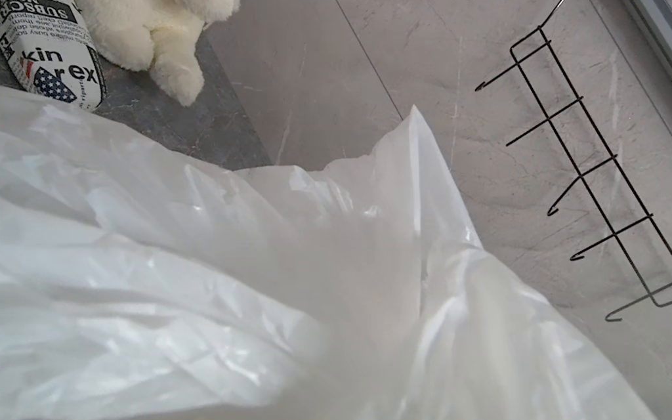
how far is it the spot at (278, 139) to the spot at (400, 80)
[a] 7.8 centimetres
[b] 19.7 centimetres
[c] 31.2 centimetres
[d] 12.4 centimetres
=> [b]
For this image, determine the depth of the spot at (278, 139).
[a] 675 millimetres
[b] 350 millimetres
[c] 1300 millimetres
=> [a]
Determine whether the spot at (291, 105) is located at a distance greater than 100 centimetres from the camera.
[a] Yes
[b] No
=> [b]
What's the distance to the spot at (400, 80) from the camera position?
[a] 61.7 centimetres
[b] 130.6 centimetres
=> [a]
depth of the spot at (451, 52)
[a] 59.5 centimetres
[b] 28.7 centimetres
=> [a]
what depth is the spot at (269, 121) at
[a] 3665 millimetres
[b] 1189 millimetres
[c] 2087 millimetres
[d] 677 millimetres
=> [d]
